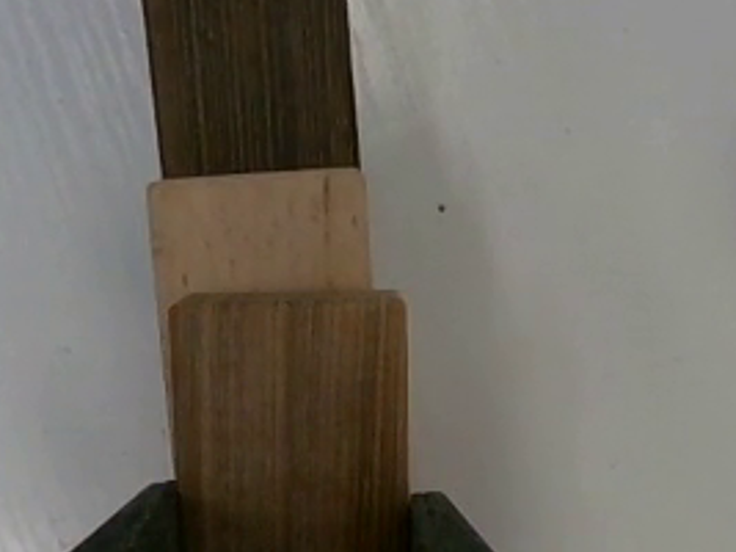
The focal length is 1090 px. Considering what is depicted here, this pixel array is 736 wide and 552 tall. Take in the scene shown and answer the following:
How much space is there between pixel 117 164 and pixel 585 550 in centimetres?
11.1

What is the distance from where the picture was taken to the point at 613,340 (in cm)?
19.7

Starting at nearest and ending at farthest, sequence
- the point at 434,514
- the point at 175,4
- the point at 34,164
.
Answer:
1. the point at 434,514
2. the point at 175,4
3. the point at 34,164

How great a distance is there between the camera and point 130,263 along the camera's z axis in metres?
0.19

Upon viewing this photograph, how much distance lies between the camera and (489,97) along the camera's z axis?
0.627 feet

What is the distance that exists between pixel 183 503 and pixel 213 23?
69mm

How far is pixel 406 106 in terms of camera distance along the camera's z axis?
190mm

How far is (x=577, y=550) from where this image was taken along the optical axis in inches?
7.95

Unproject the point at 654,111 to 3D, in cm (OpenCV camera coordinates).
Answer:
(5.0, -2.8, 19.3)

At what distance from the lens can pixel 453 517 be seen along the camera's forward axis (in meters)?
0.12

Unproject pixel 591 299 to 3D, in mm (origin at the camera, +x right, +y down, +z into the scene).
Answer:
(40, 4, 196)

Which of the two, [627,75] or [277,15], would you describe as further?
[627,75]

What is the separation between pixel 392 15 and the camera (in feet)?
0.62

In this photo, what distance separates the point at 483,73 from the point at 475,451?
0.07m

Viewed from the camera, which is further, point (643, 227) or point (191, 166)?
point (643, 227)

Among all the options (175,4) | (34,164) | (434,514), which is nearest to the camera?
(434,514)

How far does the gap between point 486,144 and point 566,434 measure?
0.179ft

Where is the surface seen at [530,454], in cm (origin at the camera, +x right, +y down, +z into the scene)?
(3.0, 3.3, 19.9)

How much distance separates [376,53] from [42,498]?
0.327ft

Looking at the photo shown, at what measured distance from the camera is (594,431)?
199mm

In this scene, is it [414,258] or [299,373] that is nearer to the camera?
[299,373]

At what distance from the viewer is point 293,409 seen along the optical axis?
5.37 inches

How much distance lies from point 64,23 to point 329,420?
0.299 feet
